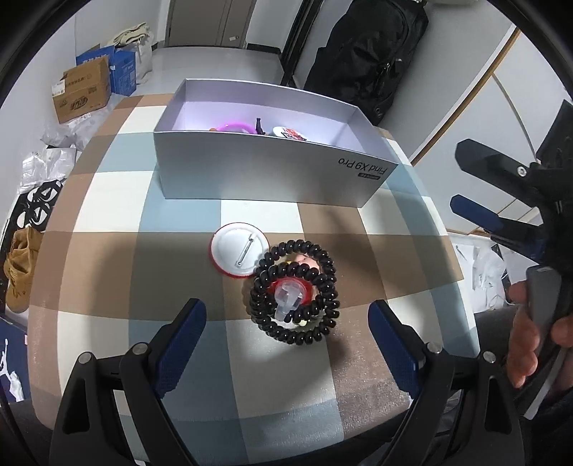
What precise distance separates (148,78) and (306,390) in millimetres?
1731

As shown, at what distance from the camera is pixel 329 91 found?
0.430 meters

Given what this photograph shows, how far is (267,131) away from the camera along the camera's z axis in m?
0.216

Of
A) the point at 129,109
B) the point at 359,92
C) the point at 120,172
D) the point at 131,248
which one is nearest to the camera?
the point at 131,248

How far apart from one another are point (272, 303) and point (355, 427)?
0.359ft

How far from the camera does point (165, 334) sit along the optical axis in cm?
7.4

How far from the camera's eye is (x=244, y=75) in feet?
3.930

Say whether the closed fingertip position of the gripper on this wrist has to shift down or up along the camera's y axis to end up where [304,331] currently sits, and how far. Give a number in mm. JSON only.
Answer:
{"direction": "down", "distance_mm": 22}

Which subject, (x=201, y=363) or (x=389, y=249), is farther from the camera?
(x=389, y=249)

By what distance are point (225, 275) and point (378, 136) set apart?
179 millimetres

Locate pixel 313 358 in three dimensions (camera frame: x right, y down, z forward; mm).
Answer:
(18, 74, 130)

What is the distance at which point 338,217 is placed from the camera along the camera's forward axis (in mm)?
194

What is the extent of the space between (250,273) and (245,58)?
83.00 inches

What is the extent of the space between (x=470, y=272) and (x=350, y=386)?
4.341ft

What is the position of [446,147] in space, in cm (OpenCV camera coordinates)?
(37.0, -22.5, 37.2)

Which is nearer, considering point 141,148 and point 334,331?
point 334,331

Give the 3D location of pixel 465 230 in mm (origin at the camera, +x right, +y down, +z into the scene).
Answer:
(901, -72, 836)

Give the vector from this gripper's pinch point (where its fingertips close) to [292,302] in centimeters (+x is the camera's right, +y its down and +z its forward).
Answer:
(0.4, -0.2, -0.9)

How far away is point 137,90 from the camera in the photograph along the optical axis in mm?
852

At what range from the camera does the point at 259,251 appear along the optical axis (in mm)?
154

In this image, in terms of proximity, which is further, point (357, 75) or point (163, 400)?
point (357, 75)

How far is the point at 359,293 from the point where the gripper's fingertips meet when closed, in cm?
6.6

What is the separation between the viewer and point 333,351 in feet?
0.442

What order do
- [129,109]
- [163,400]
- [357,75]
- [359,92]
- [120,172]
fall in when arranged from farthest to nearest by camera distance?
1. [359,92]
2. [357,75]
3. [129,109]
4. [120,172]
5. [163,400]

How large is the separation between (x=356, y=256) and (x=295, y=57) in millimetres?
1036

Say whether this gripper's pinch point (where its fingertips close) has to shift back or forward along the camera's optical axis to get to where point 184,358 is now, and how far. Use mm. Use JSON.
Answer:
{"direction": "back", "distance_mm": 53}

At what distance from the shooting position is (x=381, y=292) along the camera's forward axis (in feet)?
0.553
